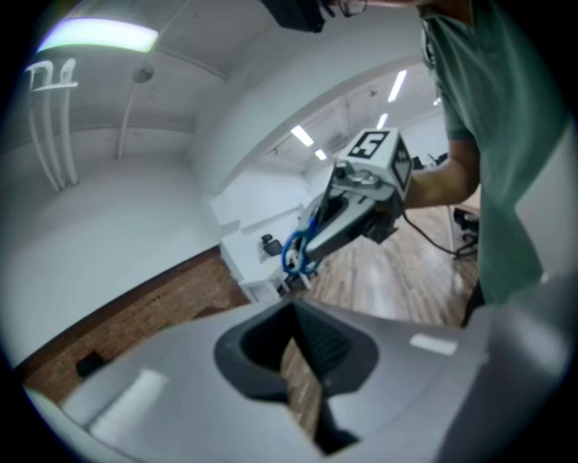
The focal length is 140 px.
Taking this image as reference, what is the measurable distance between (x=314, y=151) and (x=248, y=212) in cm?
427.5

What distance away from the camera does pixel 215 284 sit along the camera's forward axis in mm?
1756

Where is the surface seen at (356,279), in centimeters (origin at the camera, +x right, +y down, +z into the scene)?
(100.7, 74.6, 187.1)

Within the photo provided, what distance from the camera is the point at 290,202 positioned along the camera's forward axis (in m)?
4.497

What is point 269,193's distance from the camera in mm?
3678

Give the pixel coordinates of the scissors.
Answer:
(295, 254)

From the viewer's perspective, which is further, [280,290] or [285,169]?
[285,169]

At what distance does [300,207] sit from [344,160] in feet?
16.016

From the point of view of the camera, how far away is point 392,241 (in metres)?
2.220

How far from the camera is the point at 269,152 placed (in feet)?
11.565

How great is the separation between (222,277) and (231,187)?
69.14 inches

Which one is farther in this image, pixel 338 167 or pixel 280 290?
pixel 280 290

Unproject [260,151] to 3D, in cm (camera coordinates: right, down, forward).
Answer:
(-34.1, -92.8, 144.4)

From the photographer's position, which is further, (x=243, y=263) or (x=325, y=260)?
(x=325, y=260)

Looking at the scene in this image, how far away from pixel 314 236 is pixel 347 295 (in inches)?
74.60

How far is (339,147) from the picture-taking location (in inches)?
210.89

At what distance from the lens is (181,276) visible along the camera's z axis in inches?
55.80

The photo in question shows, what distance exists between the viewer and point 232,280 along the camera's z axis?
201.3 cm
